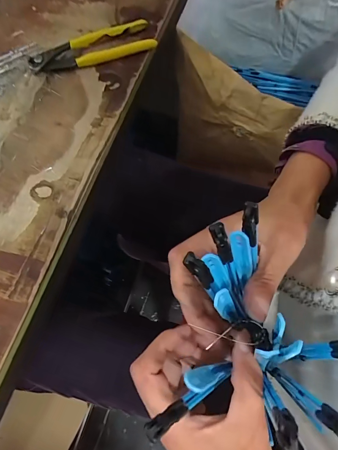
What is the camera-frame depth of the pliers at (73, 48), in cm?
39.2
